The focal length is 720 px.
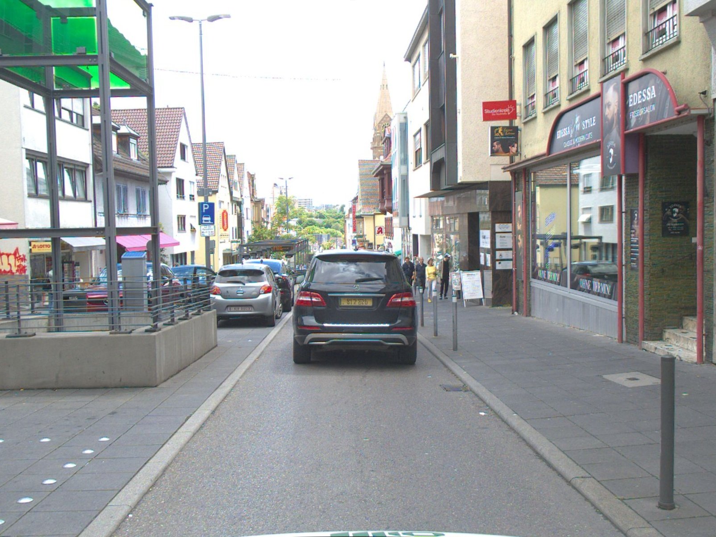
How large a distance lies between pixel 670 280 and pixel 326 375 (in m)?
5.43

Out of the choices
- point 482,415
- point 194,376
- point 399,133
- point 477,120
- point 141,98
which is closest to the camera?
point 482,415

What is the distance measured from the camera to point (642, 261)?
435 inches

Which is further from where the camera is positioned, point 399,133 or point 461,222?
point 399,133

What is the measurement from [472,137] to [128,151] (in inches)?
1134

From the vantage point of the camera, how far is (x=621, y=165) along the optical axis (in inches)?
439

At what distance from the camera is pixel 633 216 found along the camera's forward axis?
11.7 m

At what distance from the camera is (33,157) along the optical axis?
98.1 feet

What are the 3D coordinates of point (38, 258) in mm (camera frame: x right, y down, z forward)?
(-13306, -377, 29970)

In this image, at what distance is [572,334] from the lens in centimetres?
1351

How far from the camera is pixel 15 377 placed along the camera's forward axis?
28.7 ft

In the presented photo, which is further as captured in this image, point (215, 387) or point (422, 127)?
point (422, 127)

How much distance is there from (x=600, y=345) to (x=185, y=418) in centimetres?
740

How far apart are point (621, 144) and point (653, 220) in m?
1.21

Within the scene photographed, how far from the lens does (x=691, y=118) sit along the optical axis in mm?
9607

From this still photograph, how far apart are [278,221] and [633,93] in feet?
159

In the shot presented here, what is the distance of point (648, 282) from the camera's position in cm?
1109

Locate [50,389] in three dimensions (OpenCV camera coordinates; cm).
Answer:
(-373, 140, 872)

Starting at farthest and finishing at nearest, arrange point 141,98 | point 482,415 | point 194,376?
point 141,98 → point 194,376 → point 482,415

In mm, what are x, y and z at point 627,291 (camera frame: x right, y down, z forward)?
(4430, 363, 11951)

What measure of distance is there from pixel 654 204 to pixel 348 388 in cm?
548

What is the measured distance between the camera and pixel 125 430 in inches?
260

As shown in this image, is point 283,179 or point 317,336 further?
point 283,179
